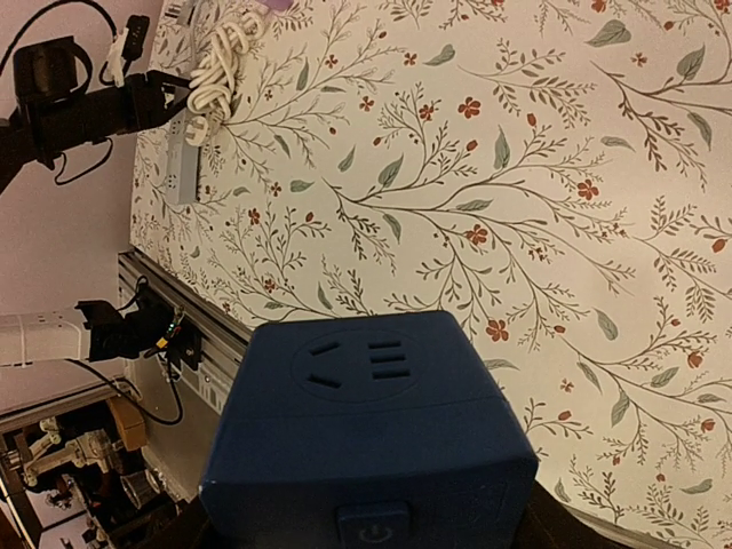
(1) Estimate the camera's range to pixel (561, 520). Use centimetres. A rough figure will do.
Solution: 6 centimetres
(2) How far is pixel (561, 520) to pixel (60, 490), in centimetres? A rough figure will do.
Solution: 363 centimetres
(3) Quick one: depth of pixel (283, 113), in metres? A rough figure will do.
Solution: 0.37 metres
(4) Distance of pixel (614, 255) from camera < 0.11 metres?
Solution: no
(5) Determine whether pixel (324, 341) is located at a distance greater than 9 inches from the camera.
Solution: no
